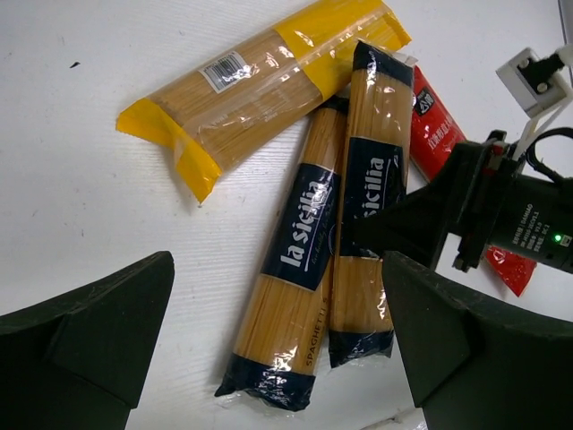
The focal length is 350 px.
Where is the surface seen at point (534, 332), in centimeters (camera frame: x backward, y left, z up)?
(-6.0, -4.3, -2.0)

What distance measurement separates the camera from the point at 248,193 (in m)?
0.304

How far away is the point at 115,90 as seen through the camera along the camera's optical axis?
265mm

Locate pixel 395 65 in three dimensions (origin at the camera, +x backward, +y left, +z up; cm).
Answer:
(-31.4, -9.6, 13.9)

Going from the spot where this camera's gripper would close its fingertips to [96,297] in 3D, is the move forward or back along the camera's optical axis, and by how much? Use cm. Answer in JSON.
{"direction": "back", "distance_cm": 5.6}

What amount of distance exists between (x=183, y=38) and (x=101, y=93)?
8.5 cm

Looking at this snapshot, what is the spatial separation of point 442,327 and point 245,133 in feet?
0.707

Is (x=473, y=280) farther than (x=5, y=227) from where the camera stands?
Yes

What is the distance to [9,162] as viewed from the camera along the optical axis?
0.230 meters

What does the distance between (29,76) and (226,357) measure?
25.0 cm

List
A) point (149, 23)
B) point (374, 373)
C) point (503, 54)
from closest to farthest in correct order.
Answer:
point (149, 23)
point (374, 373)
point (503, 54)

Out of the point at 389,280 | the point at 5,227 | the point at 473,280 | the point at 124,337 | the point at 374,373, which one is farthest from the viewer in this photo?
the point at 473,280

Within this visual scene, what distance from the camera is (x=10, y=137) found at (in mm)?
232

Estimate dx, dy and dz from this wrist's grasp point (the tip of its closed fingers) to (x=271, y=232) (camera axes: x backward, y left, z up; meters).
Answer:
(-0.160, 0.009, 0.005)

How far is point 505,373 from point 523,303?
48.3 centimetres

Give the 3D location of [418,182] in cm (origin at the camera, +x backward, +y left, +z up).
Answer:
(-39.6, -14.7, 4.3)

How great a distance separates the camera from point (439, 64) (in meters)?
0.436

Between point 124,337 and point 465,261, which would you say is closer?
point 124,337

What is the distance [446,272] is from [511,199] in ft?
0.603

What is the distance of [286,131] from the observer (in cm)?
32.9

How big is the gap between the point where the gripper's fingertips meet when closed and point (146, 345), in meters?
0.059

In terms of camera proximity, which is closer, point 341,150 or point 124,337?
point 124,337

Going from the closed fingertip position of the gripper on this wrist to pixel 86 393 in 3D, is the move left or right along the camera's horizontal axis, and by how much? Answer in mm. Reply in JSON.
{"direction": "left", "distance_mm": 45}

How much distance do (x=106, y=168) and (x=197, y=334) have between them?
142 mm

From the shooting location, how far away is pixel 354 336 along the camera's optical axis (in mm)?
293

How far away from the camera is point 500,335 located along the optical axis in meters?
0.067

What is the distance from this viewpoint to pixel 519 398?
6.3cm
